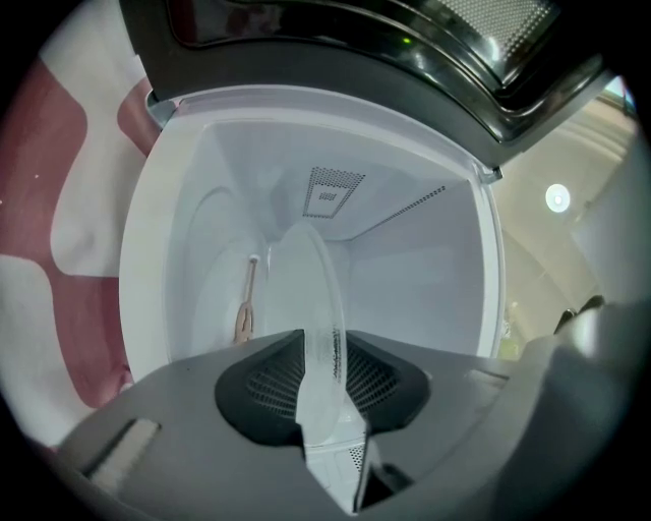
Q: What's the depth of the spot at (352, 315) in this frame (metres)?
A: ~0.309m
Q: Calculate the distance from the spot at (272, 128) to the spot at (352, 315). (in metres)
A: ~0.321m
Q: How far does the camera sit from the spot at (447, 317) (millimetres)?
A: ~107mm
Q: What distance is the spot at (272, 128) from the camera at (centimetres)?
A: ~6.0cm
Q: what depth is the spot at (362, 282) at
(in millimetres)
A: ~283mm
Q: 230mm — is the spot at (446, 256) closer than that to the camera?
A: yes
